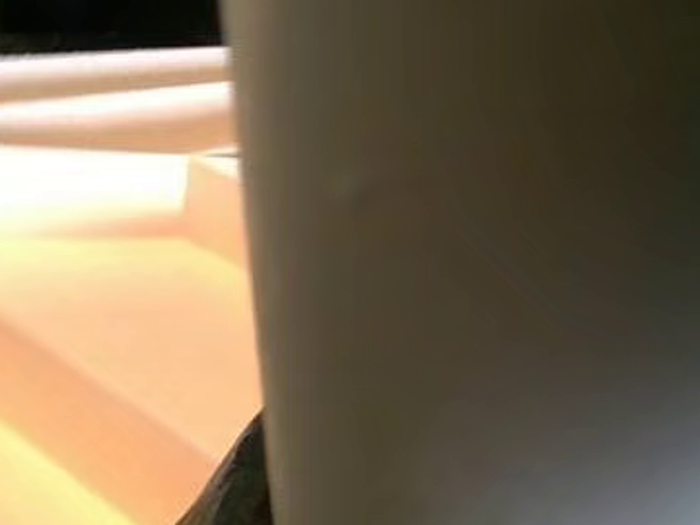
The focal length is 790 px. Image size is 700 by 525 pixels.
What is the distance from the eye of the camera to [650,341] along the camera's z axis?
5.1cm

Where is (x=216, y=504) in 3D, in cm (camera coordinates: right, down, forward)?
(-1.2, 2.1, 7.0)

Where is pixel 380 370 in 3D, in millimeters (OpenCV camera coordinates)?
(2, 8, 56)

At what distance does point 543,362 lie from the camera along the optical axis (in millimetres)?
52

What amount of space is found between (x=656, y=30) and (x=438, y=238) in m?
0.02

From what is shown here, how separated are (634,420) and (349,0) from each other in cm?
3.4

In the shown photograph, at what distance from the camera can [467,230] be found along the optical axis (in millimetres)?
50

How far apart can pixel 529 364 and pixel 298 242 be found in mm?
18

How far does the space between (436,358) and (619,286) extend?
0.044ft

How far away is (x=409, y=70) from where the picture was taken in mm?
48

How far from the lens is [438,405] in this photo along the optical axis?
55 millimetres

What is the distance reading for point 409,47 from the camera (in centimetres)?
4.8

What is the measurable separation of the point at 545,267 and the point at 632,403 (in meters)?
0.01

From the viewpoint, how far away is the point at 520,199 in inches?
1.89

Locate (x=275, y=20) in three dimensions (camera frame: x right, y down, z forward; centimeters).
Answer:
(-0.4, -1.5, 4.9)

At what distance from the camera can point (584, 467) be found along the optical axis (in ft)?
0.18

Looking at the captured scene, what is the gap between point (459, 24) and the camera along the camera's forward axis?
0.05m
